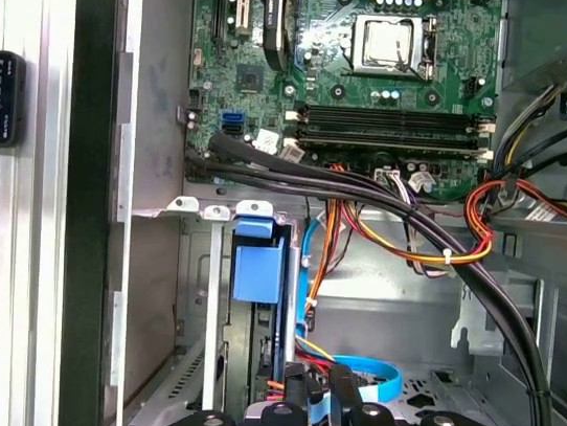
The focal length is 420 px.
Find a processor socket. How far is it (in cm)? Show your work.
Pixel: (390, 45)
Edges: (353, 45), (435, 48)
Span in the image = sqrt((435 - 353)**2 + (48 - 45)**2) = 82 px
Physical span ~ 6.4 cm
Depth = focal length * physical span / span in the image = 420 * 6.4 / 82 = 32.8 cm
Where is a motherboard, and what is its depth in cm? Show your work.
Pixel: (360, 66)
Edges: (191, 62), (496, 82)
Span in the image = sqrt((496 - 191)**2 + (82 - 62)**2) = 306 px
Physical span ~ 24.3 cm
Depth = focal length * physical span / span in the image = 420 * 24.3 / 306 = 33.4 cm
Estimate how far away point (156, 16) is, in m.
0.267
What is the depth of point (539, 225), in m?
0.246
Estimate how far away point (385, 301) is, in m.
0.351
